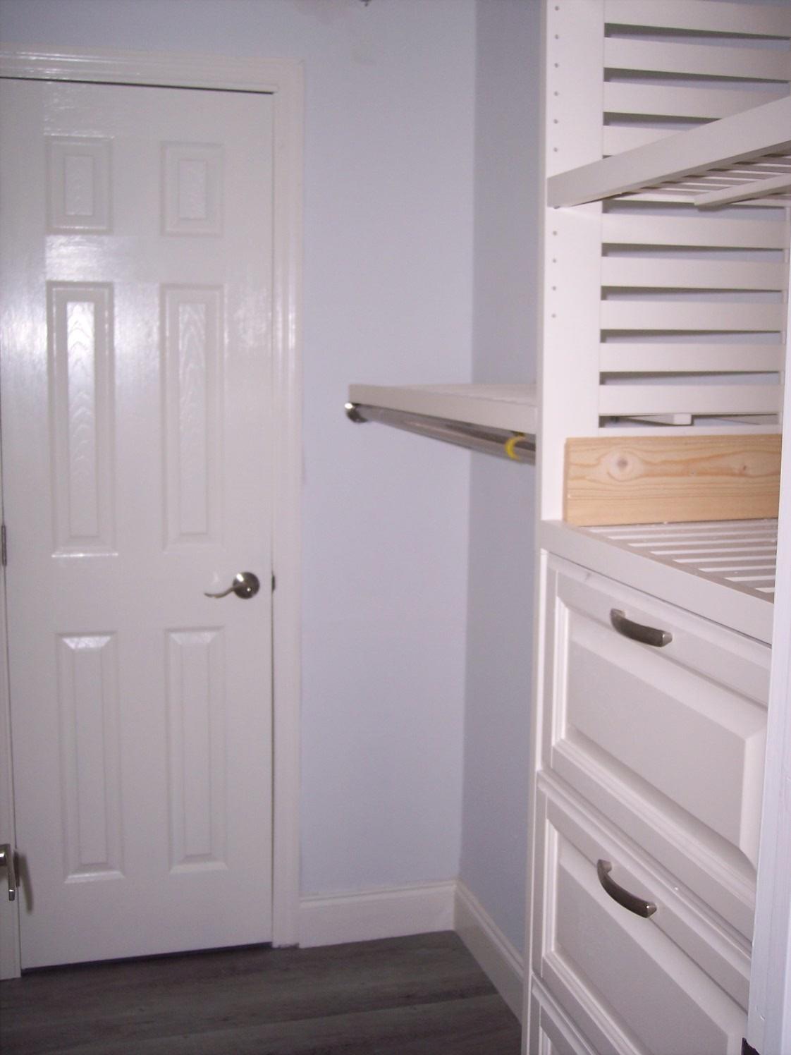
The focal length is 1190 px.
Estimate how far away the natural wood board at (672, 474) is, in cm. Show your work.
Opposite edges: (564, 482), (780, 478)
True span ≈ 27.5 cm
Span in the image = √((780 - 564)² + (482 - 478)²) = 216 px
Depth = focal length × true span / span in the image = 1190 × 27.5 / 216 = 151.5 cm
